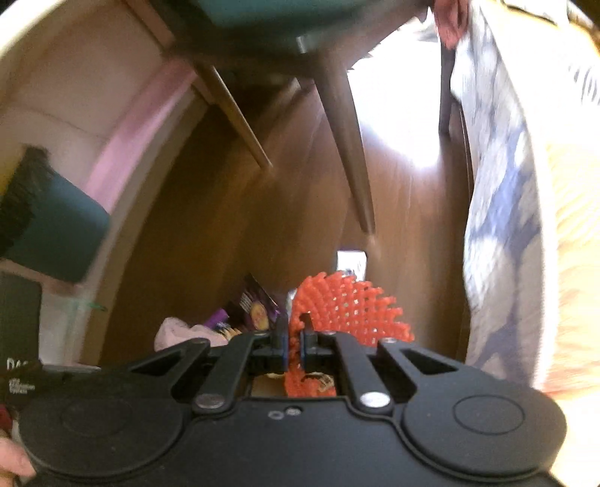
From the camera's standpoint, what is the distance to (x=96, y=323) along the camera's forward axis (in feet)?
2.460

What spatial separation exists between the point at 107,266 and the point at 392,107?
1046mm

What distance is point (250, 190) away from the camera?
2.442ft

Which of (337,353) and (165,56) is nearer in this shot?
(337,353)

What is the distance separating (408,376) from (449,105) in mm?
706

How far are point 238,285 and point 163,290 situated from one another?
0.255 metres

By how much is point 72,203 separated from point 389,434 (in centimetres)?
60.8

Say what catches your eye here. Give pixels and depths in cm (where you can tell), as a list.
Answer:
- orange foam fruit net [349, 307]
- blue-white patterned cloth [499, 209]: 21.1 cm
- teal cushion [56, 224]: 38.5 cm

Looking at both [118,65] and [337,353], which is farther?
[118,65]

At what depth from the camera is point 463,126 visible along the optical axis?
603 millimetres

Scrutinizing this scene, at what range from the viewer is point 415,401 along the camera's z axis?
0.053m

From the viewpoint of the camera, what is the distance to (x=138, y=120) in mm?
661

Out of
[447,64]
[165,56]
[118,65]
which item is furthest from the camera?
[165,56]

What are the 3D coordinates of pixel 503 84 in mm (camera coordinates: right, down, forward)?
(223, -185, 193)

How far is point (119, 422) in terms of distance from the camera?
0.042 metres

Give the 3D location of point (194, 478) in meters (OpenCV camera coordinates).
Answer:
(-0.017, 0.038, 0.033)

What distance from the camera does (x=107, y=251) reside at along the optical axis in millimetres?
789

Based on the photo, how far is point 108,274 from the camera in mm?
791
